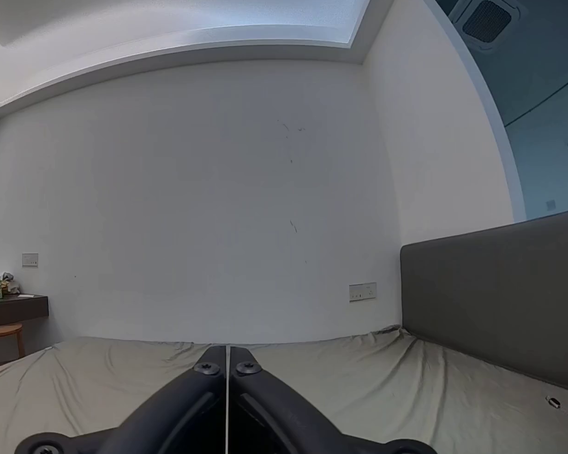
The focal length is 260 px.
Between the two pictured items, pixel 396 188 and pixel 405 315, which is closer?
pixel 405 315

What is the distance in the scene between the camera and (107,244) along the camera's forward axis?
1.319 metres

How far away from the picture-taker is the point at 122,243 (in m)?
1.335

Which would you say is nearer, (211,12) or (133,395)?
(133,395)

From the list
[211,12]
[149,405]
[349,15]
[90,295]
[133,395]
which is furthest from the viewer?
[349,15]

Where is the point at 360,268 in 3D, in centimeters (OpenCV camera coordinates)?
(45.4, 23.6, 150.4)

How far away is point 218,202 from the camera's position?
1451mm

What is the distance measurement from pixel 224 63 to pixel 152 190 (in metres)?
1.046

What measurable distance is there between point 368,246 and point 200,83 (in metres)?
1.514

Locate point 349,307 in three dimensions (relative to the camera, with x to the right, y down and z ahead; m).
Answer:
(0.388, 0.460, 1.463)

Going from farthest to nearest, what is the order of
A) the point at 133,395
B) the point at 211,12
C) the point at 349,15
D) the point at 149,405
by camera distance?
the point at 349,15
the point at 211,12
the point at 133,395
the point at 149,405

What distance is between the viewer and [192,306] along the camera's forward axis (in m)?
1.346

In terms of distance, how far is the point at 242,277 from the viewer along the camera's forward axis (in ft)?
4.619

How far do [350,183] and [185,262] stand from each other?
1076 mm

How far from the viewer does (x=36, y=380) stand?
550mm

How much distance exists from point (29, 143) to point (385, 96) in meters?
2.673

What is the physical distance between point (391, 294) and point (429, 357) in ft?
1.907

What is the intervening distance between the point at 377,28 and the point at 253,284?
182.6cm

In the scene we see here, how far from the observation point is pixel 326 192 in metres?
1.547

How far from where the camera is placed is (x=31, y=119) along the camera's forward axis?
4.391 feet

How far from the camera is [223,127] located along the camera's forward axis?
1.527 meters

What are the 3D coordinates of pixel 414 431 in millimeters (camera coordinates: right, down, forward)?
(359, 499, 488)

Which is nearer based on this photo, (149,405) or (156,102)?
(149,405)
